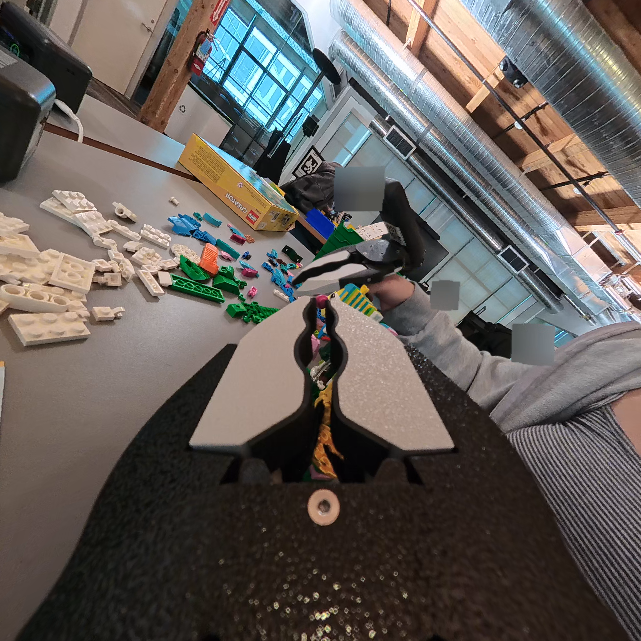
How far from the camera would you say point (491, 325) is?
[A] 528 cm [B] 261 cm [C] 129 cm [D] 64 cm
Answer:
[B]
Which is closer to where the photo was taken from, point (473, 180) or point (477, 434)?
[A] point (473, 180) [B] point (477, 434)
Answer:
[B]
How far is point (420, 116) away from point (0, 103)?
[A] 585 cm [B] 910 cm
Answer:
[A]
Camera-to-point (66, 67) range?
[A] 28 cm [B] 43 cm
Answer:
[A]
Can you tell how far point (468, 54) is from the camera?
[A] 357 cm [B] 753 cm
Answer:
[A]
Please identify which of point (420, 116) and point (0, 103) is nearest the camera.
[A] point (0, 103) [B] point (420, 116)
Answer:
[A]
